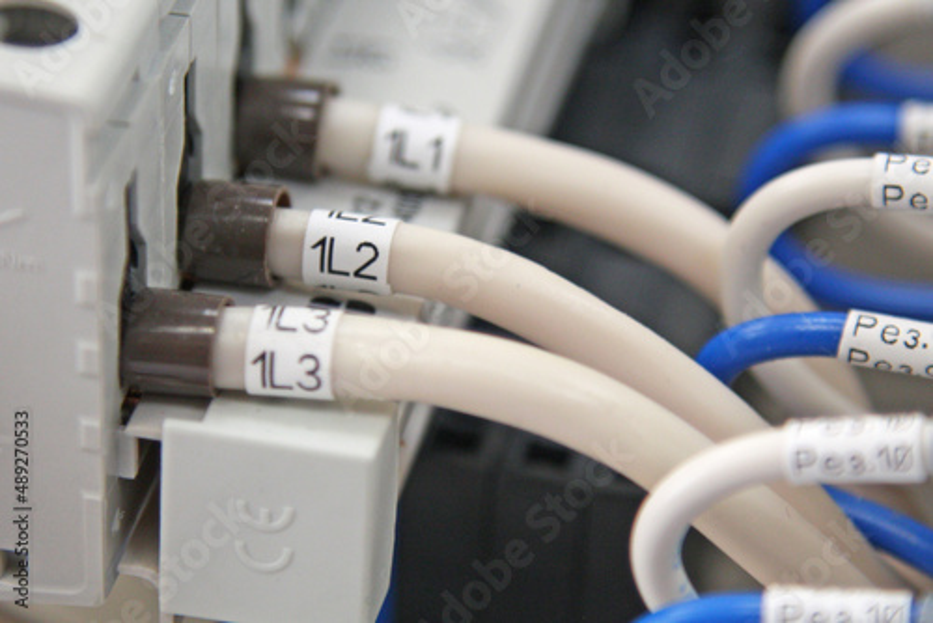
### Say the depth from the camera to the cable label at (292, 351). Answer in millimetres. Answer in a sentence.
The cable label at (292, 351) sits 148 mm from the camera.

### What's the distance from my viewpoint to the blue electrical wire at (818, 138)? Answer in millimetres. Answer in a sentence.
In camera coordinates, the blue electrical wire at (818, 138) has a depth of 178 mm.

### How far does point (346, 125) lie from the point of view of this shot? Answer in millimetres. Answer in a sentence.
Looking through the camera, point (346, 125) is about 172 mm away.

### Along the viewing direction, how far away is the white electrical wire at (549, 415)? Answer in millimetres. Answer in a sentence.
Judging by eye, the white electrical wire at (549, 415) is 147 mm from the camera.

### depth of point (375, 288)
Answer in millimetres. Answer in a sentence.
From the lens, point (375, 288) is about 157 mm away.

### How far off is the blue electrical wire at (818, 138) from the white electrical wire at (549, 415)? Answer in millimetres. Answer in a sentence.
The direct distance between the white electrical wire at (549, 415) and the blue electrical wire at (818, 138) works out to 45 mm.

